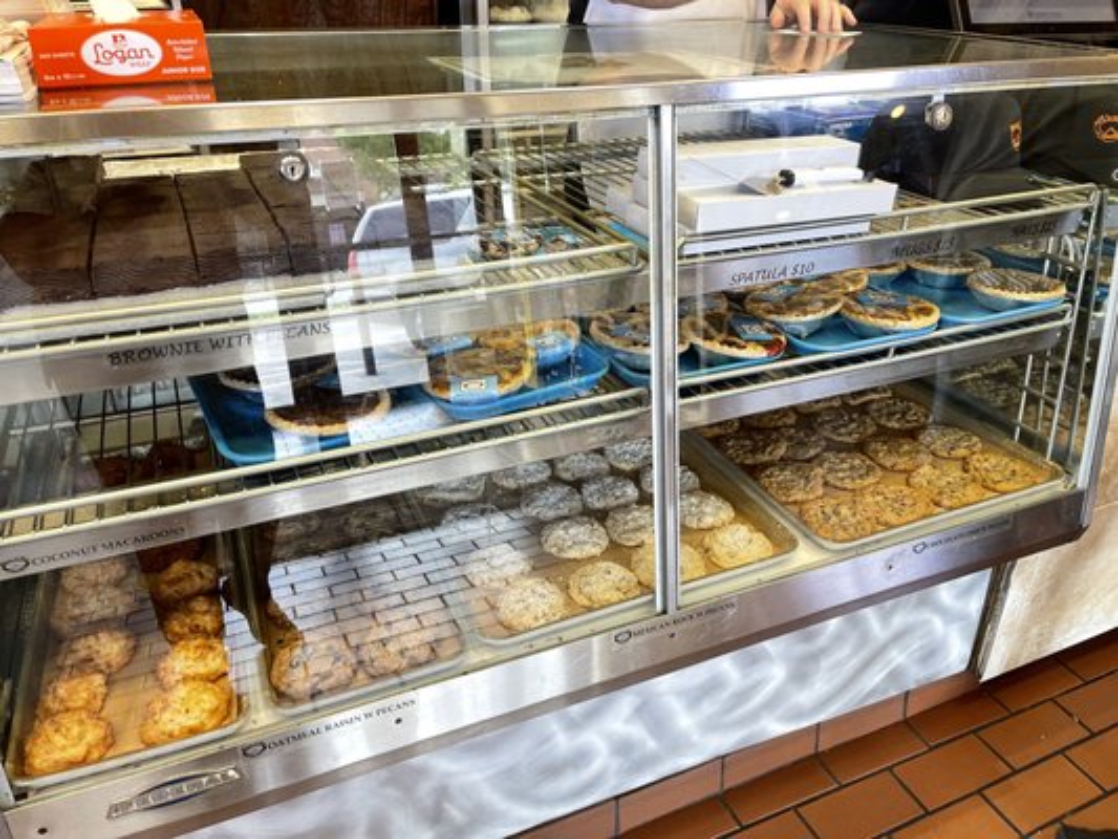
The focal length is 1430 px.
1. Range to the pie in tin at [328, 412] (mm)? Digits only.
1712
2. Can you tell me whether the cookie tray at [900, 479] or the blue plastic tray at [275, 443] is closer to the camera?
blue plastic tray
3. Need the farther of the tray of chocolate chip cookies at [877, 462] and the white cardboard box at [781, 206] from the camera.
tray of chocolate chip cookies
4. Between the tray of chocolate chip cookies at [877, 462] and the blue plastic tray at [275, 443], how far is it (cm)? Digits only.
101.9
